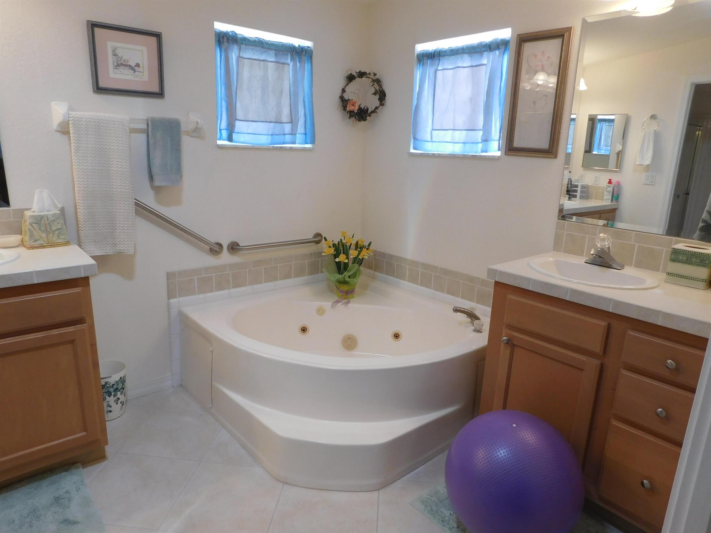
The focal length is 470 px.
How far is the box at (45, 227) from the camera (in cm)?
210.9
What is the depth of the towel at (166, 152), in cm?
239.5
